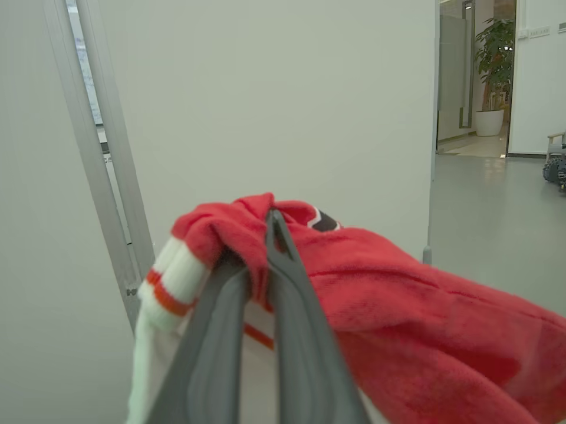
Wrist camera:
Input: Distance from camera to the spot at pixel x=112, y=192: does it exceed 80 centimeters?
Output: no
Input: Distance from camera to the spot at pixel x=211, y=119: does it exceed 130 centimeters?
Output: no
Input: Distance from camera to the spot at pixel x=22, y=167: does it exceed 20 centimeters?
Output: yes
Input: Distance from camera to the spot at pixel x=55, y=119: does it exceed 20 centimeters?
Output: yes
